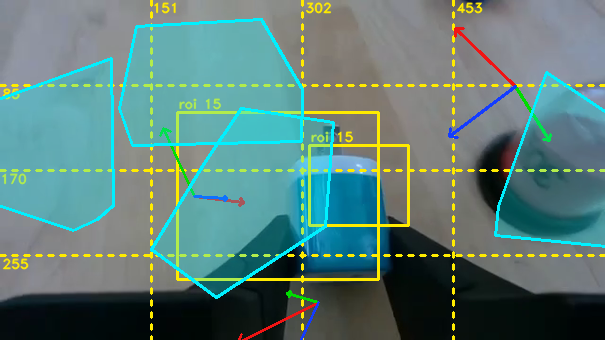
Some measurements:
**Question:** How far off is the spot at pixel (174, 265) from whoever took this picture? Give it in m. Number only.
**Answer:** 0.109

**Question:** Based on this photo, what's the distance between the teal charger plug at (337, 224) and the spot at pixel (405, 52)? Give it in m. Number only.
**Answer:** 0.118

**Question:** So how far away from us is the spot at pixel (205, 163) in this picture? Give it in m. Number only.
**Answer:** 0.129

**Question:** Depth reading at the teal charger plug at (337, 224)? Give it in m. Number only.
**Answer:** 0.080

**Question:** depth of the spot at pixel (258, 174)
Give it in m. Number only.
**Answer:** 0.126

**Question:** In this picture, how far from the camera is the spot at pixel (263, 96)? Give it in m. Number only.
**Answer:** 0.145

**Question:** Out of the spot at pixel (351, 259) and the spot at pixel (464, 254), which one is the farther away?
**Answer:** spot at pixel (464, 254)

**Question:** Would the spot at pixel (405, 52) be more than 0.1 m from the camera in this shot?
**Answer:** yes

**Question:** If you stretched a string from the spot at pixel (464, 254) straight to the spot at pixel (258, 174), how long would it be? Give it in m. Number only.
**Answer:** 0.084

